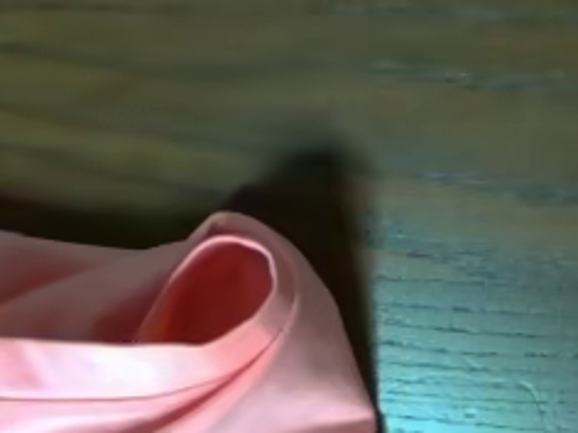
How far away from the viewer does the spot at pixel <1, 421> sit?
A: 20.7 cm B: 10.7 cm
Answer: A
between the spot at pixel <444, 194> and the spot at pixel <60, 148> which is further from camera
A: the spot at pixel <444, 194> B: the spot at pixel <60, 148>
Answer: B
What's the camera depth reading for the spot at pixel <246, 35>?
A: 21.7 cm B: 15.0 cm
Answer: A
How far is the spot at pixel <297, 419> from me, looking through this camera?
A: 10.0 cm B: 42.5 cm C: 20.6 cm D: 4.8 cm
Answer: C
